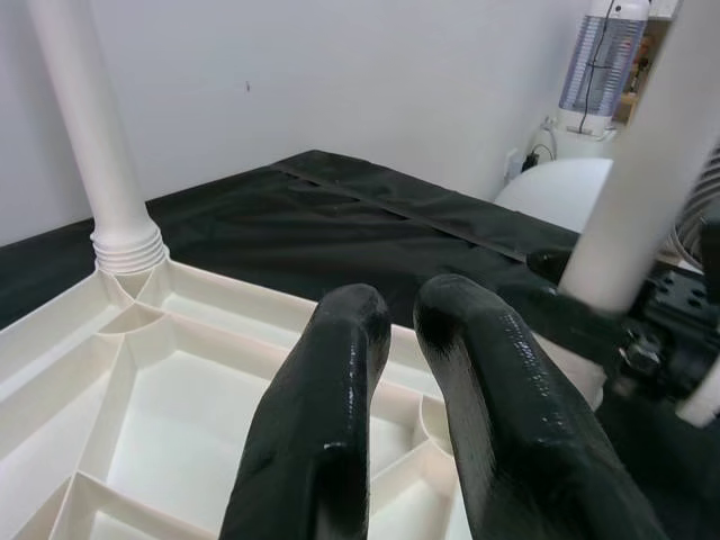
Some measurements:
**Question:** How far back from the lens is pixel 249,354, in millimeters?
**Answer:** I'd say 320 mm.

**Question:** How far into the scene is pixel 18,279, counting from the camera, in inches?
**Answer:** 14.4 in, roughly.

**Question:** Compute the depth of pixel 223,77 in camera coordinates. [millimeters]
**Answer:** I'd estimate 525 mm.

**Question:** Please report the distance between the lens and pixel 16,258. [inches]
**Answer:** 15.5 in or so.

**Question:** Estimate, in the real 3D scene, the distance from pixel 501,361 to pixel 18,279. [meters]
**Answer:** approx 0.429 m

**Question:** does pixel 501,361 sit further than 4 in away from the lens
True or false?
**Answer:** false

